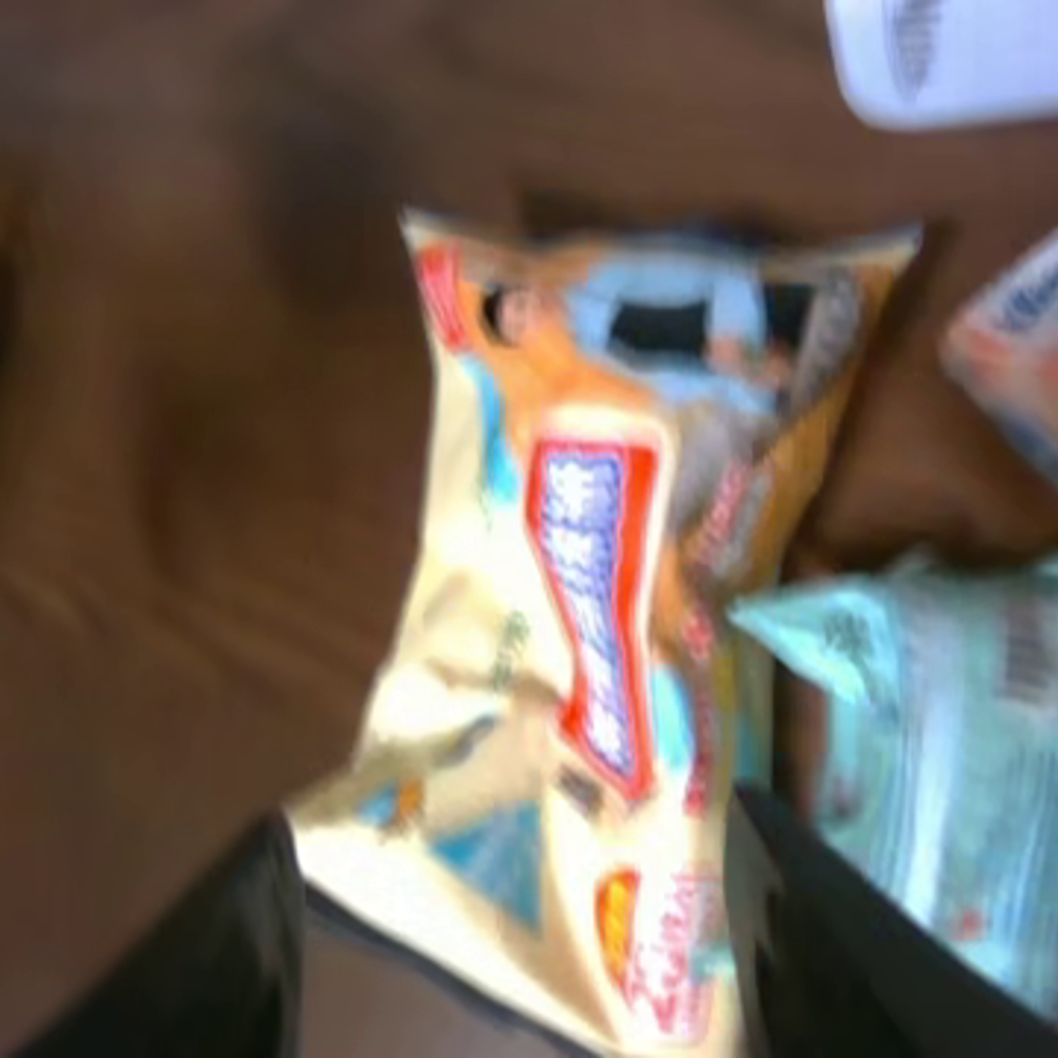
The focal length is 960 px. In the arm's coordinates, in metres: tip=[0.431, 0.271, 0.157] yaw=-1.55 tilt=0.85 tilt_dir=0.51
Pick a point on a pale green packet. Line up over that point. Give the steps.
Pale green packet: pixel (953, 659)
Spot straight below the gripper: (803, 840)
Offset right in the picture ≈ 0.040 m
Offset up in the picture ≈ 0.036 m
Picture right, in the arm's axes = (cos(yaw), sin(yaw)) = (cos(-1.55), sin(-1.55)) = (0.021, -1.000)
Picture up, in the arm's axes = (-sin(yaw), cos(yaw)) = (1.000, 0.021)
Move = offset right × picture right + offset up × picture up = 0.040 × (0.021, -1.000) + 0.036 × (1.000, 0.021) = (0.037, -0.039) m
Goal = tip + move = (0.431, 0.271) + (0.037, -0.039) = (0.468, 0.232) m
Length of the move = √(0.037² + (-0.039)²) = 0.054 m
Lined up before the move (within 0.02 m)? 0.054 ≥ 0.02, so no
